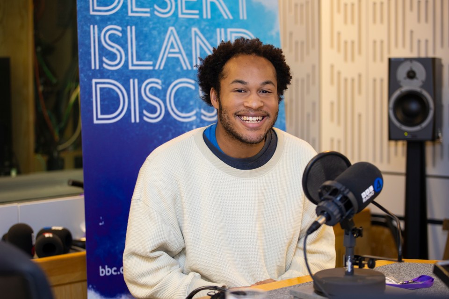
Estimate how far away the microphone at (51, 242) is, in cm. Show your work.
Opposite edges: (34, 243), (72, 243)
Actual span parallel to the image plane ≈ 17.2 cm
Apparent span = 72 - 34 = 38 px
Focal length ≈ 550 px
Depth = focal length · actual span / apparent span = 550 · 17.2 / 38 = 248.9 cm
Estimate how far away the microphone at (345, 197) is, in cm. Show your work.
Opposite edges: (308, 229), (383, 182)
Actual span parallel to the image plane ≈ 19.5 cm
Apparent span = √((383 - 308)² + (229 - 182)²) = 89 px
Depth = focal length · actual span / apparent span = 550 · 19.5 / 89 = 120.5 cm
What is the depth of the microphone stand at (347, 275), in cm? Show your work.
Opposite edges: (312, 277), (385, 276)
Actual span parallel to the image plane ≈ 16.6 cm
Apparent span = √((385 - 312)² + (277 - 276)²) = 73 px
Depth = focal length · actual span / apparent span = 550 · 16.6 / 73 = 125.1 cm
